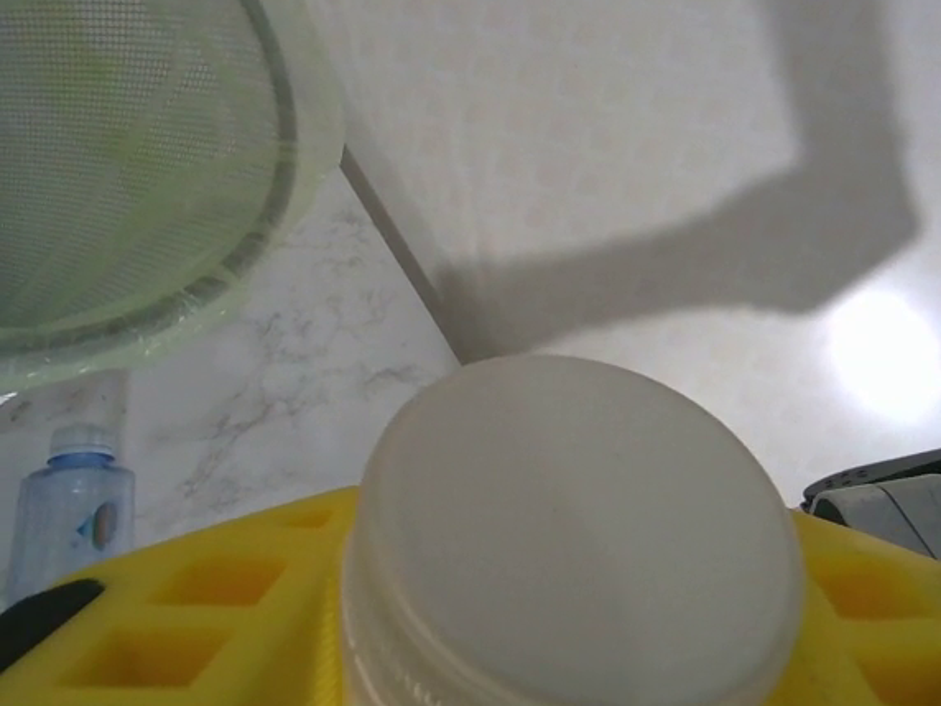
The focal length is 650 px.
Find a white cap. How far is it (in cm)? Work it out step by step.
Location: (571, 543)
Edges: (352, 535), (795, 535)
Size in the image = 795 - 352 = 443 px
Actual size ≈ 4.3 cm
Depth = focal length · actual size / size in the image = 650 · 4.3 / 443 = 6.3 cm
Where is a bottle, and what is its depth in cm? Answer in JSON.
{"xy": [78, 501], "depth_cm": 36.9}
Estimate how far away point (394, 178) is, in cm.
79.1
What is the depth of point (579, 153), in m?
0.694
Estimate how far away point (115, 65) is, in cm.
30.4
